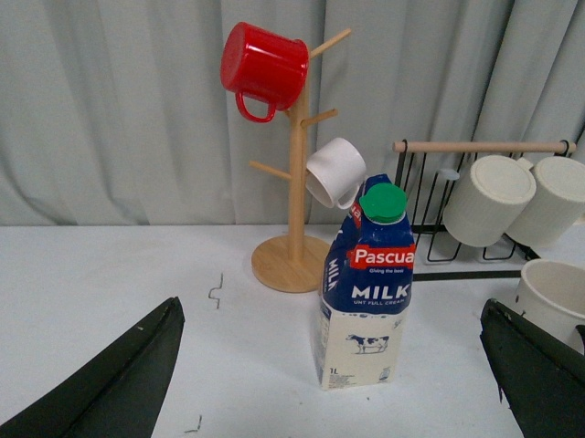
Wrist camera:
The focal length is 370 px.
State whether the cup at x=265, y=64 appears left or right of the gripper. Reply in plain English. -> For the cup at x=265, y=64, it's left.
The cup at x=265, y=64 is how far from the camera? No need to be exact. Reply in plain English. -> Maybe 0.34m.
